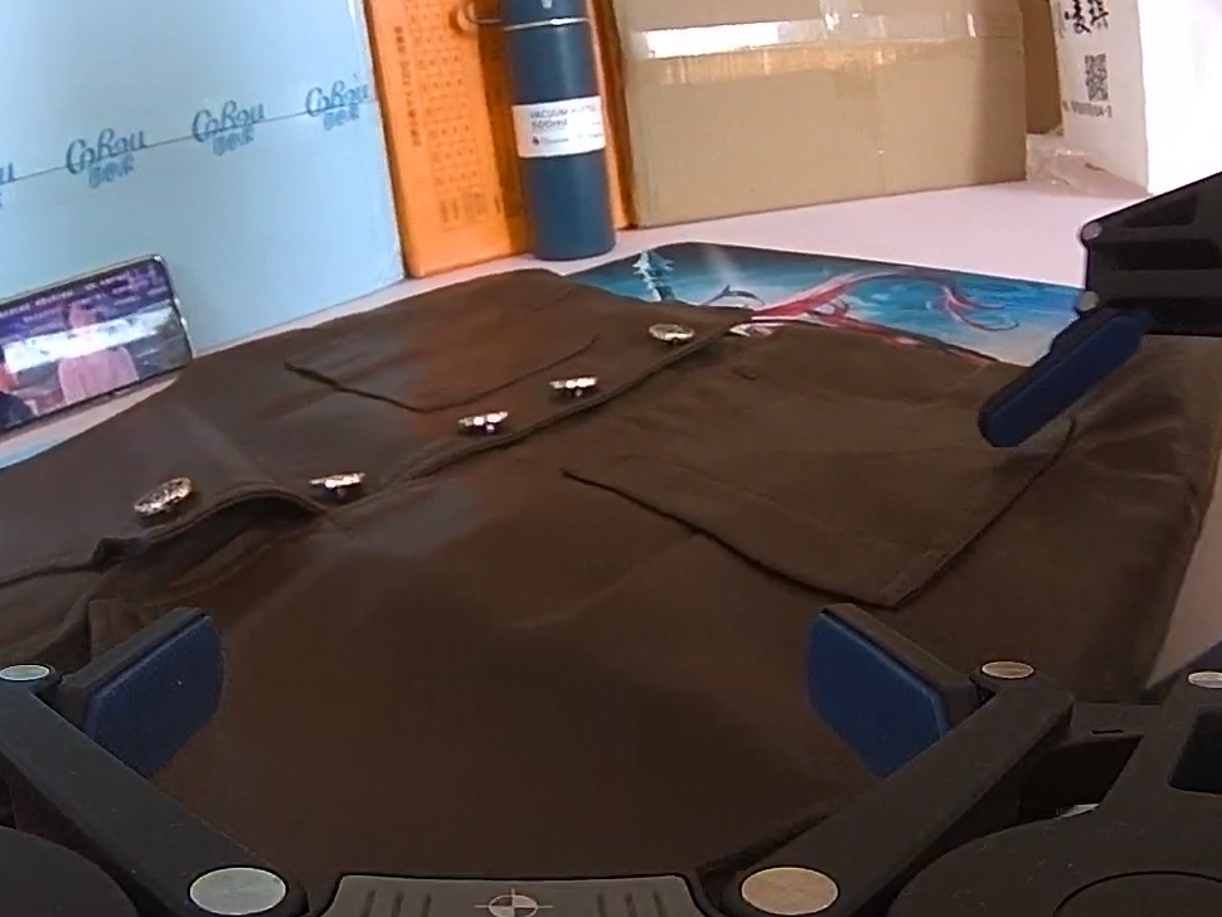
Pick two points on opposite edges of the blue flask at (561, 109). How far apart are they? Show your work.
True size: about 6.5 cm
Opposite edges: (514, 115), (603, 104)
Apparent size = sqrt((603 - 514)^2 + (115 - 104)^2) = 90 px
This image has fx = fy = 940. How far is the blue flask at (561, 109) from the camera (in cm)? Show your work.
Depth = focal length * true size / apparent size = 940 * 6.5 / 90 = 67.9 cm
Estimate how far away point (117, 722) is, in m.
0.101
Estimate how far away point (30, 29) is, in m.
0.465
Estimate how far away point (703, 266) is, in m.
0.600
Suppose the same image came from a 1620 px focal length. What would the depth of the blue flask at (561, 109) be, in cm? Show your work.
Depth = focal length * true size / apparent size = 1620 * 6.5 / 90 = 117.0 cm
